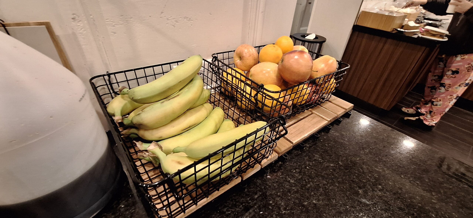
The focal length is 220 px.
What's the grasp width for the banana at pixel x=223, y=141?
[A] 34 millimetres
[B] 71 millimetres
[A] 34 millimetres

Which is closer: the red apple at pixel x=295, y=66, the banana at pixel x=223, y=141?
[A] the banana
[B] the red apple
[A] the banana

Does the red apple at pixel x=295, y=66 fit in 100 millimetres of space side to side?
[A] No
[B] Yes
[B] Yes

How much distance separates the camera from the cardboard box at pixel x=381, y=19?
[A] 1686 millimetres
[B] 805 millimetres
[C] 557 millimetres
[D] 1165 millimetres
[D] 1165 millimetres

